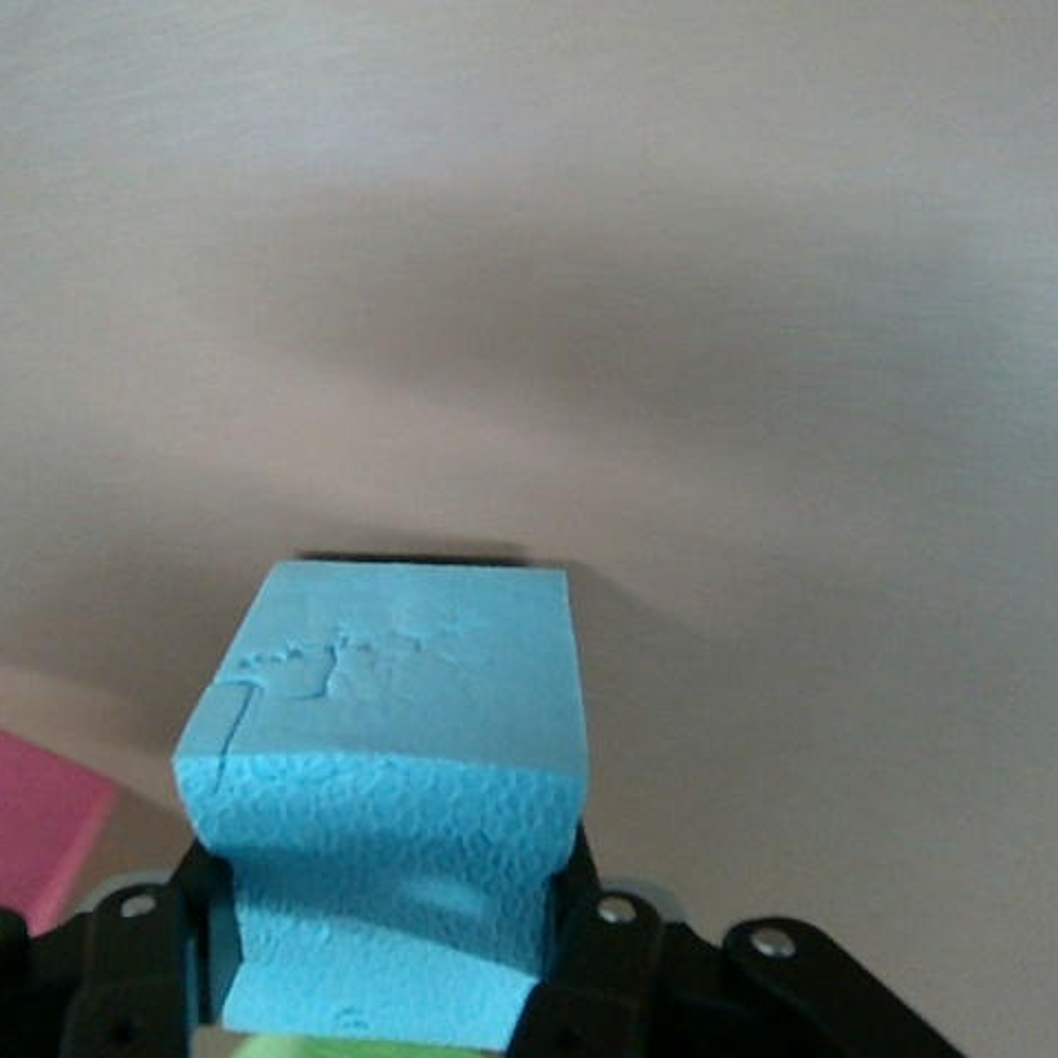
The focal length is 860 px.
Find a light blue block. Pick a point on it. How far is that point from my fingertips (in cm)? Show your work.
Where the fingertips would meet: pixel (398, 861), depth ≈ 16.4 cm
Light blue block: pixel (380, 761), depth ≈ 12.0 cm
Forward = object depth - fingertip depth = 12.0 - 16.4 = -4.4 cm
Right of the fingertips ≈ 0.0 cm
Down from the fingertips ≈ -3.1 cm
Distance = √(forward² + right² + down²) = √((-4.4)² + 0.0² + (-3.1)²) = 5.4 cm
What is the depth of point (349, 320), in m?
0.166
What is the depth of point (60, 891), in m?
0.185
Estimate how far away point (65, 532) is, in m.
0.186
